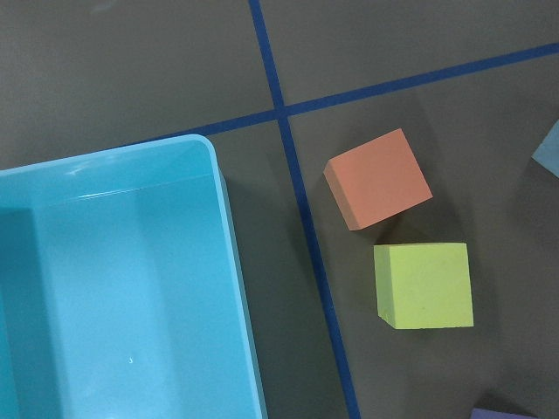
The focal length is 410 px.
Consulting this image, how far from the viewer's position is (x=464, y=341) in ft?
1.206

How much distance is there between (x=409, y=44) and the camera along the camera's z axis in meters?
0.384

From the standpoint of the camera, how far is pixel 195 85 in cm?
38.4

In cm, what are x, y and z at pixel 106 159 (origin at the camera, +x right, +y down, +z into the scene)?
(-12.2, -3.7, 28.6)

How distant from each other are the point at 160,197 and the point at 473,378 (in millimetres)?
330

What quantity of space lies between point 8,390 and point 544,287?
49.3 centimetres

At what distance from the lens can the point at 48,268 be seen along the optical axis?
37.3 cm

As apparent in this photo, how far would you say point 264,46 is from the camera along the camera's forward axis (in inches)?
15.18

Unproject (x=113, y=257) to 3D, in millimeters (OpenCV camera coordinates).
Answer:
(-153, 43, 373)

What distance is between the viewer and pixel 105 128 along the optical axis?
38.3cm

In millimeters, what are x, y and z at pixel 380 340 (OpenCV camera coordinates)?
(92, 117, 369)

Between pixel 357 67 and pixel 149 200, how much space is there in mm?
232

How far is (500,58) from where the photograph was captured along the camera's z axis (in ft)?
1.254

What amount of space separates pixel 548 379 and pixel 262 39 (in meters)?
0.410

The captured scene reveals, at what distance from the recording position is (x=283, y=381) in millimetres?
368

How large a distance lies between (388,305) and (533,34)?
29.3 cm

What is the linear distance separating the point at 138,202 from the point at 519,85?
1.224 ft

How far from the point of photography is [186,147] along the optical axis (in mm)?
292
